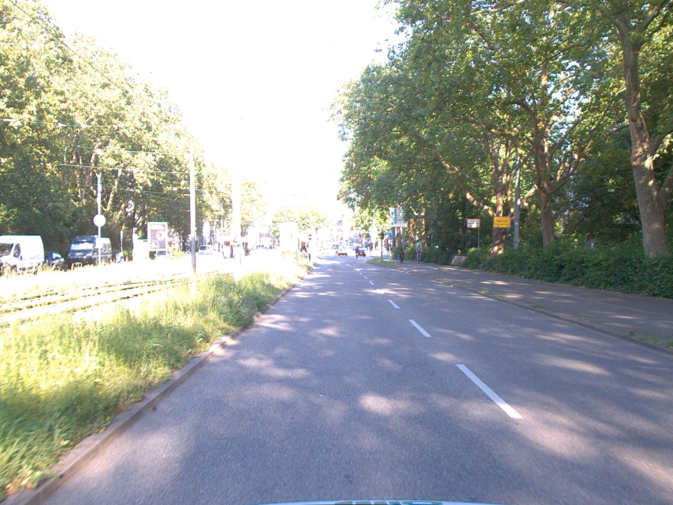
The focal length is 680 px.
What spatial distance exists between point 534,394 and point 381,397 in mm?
1705

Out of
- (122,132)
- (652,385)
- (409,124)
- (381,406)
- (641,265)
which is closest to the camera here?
(381,406)

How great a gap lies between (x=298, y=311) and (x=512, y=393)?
31.8 ft

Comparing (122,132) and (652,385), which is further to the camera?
(122,132)

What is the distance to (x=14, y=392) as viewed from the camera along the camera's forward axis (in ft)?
16.5

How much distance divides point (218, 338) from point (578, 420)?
601 cm

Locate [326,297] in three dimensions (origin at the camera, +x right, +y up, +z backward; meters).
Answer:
(-0.31, -1.35, -21.18)

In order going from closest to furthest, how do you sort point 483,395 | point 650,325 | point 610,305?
point 483,395, point 650,325, point 610,305

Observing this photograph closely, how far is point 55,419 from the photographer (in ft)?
15.9

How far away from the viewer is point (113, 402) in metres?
5.85

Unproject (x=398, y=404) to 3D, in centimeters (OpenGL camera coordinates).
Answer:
(61, -143, -674)

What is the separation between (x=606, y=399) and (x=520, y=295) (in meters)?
15.2

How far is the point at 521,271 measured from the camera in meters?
33.7

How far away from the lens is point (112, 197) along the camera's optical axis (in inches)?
3100

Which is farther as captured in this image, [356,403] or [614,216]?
[614,216]

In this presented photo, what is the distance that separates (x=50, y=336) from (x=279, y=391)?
2.34 m

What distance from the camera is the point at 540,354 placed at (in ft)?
33.5

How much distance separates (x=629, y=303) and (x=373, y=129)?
1706 centimetres

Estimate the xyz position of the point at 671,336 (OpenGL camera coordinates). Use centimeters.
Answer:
(567, -135, -1136)

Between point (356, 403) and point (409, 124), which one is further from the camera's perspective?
point (409, 124)

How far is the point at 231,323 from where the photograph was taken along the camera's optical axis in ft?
40.7

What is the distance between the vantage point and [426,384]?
25.6 feet

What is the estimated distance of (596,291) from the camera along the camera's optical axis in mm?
22488
